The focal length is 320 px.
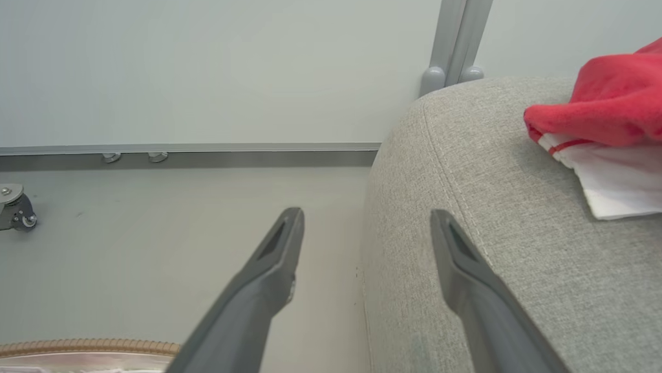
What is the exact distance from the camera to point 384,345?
226mm

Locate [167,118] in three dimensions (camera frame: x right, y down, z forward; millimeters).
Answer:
(-312, -130, 639)

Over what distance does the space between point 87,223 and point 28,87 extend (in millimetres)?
262

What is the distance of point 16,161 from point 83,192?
25.0 centimetres

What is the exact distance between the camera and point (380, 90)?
0.59 meters

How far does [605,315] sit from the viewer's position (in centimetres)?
11.6

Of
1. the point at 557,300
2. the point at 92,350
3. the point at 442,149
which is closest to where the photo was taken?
the point at 557,300

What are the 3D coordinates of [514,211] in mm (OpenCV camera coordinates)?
(102, 13, 167)

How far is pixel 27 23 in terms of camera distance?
526 mm

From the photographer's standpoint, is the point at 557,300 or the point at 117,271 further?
the point at 117,271

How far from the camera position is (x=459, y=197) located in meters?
0.19

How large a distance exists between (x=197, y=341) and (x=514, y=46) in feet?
2.09

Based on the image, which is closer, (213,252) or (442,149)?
(442,149)

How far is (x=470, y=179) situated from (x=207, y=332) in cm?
17.9

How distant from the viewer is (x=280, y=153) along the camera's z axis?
2.600 ft

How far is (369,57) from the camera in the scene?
0.56m

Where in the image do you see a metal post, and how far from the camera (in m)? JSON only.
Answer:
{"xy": [465, 18], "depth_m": 0.511}

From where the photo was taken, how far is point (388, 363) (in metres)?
0.21
